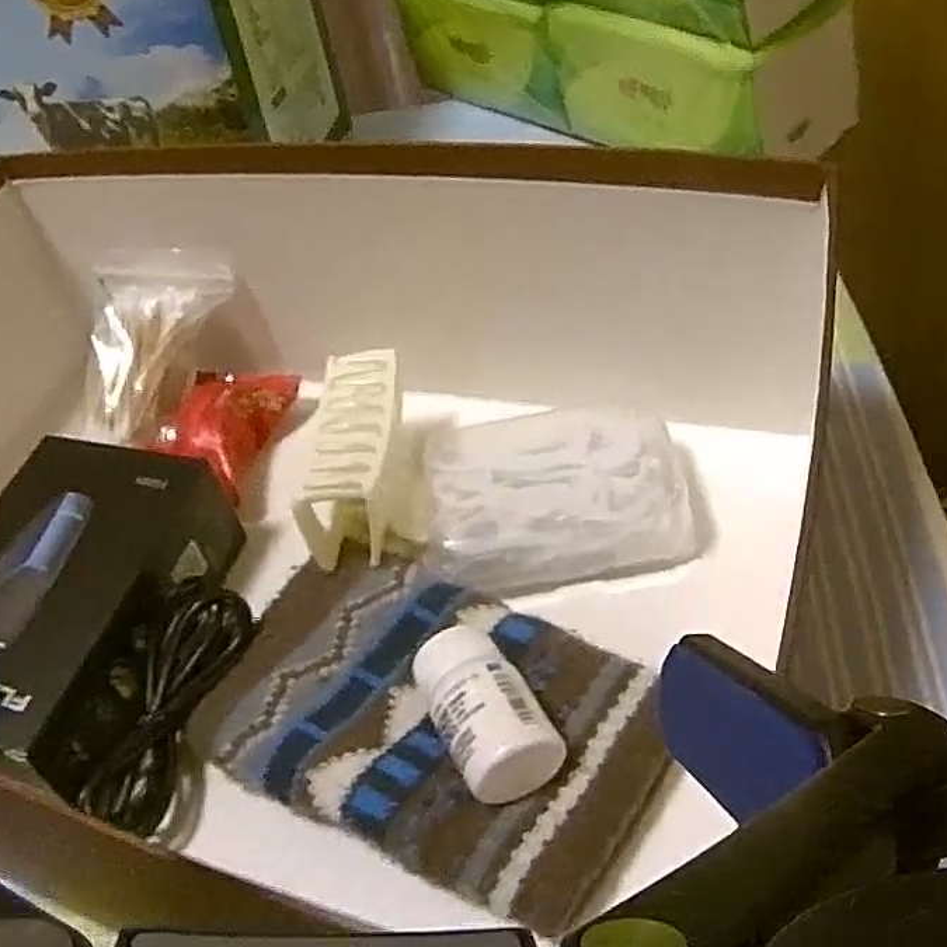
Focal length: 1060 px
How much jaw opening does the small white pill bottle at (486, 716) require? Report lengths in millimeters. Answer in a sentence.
A grasp on the small white pill bottle at (486, 716) requires a jaw opening of about 27 mm.
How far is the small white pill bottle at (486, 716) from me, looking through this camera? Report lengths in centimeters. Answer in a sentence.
The small white pill bottle at (486, 716) sits 26.5 cm from the camera.
